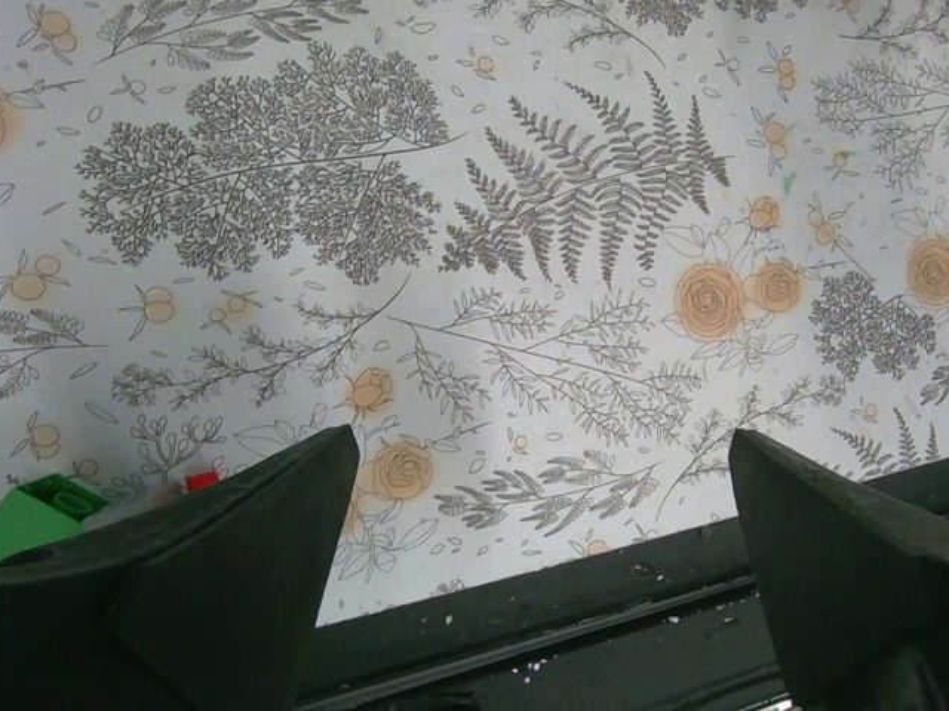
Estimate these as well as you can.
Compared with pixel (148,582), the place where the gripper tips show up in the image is higher.
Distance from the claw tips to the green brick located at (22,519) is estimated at 8 inches.
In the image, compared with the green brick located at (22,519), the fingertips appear higher.
